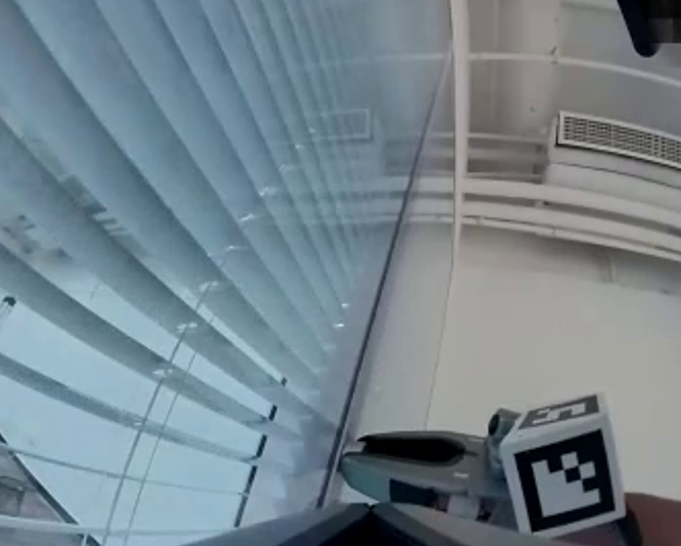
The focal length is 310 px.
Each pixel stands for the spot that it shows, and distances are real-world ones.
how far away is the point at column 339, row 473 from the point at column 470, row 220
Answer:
1.88 metres
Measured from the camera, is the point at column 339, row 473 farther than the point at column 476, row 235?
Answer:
no
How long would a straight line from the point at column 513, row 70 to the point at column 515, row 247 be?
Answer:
1.19 metres
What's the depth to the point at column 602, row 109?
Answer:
1.64 metres
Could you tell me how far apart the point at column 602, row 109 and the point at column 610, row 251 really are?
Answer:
1.02 metres
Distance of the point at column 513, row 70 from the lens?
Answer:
1.74 metres
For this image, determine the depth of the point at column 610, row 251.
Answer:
1.89 metres
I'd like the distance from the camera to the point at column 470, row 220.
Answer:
1.85 metres
